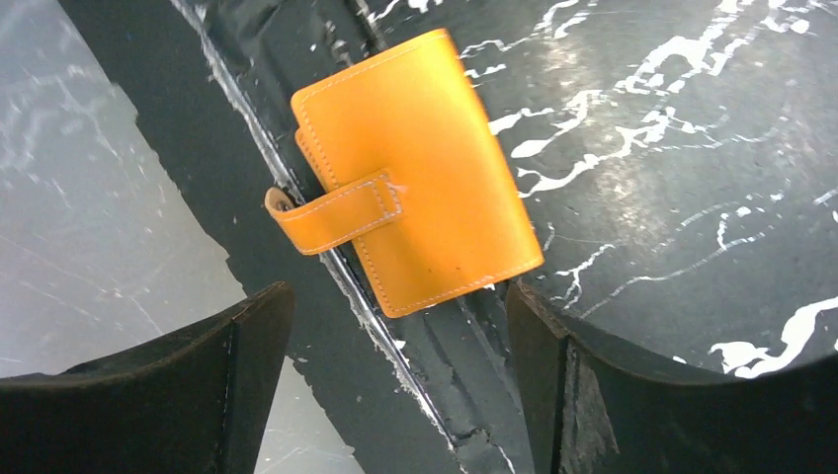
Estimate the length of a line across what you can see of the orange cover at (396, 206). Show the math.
Physical size ≈ 10.3 cm
Edge pixels: (338, 73), (438, 301)
Size in pixels = sqrt((438 - 338)^2 + (301 - 73)^2) = 249 px
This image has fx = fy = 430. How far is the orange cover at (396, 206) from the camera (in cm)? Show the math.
Distance = focal length * physical size / size in pixels = 430 * 10.3 / 249 = 17.8 cm
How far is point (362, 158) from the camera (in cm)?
17.8
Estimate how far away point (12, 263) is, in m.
0.240
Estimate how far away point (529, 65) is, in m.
0.180
